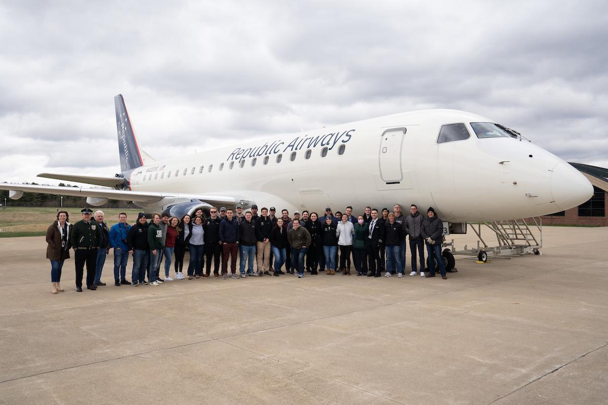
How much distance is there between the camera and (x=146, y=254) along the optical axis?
30.9 ft

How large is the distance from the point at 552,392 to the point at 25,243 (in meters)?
23.0

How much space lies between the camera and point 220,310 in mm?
6809

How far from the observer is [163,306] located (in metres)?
7.12

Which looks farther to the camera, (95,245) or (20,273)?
(20,273)

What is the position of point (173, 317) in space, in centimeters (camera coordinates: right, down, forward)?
(-184, 162, 638)

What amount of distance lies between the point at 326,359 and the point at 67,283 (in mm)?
7308

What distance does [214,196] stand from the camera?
592 inches

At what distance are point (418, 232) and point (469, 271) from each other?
7.20 ft

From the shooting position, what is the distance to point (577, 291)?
8.23 meters

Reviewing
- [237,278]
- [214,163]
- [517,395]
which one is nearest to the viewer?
[517,395]

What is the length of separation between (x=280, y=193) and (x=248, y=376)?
938 cm

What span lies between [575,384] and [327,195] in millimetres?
8361

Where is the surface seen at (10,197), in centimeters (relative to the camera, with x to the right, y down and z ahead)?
(-931, -17, 1434)

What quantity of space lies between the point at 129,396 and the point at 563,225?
4406 cm

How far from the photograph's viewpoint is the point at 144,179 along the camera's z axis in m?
21.3

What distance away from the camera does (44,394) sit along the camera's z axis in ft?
12.0

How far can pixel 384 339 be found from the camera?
5184mm

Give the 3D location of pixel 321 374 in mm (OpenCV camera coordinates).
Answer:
(163, 1563, 4090)

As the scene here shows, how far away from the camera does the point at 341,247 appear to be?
1081cm

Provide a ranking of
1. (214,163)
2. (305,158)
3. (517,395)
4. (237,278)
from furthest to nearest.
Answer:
(214,163)
(305,158)
(237,278)
(517,395)

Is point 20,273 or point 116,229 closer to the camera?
point 116,229

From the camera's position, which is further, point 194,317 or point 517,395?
point 194,317
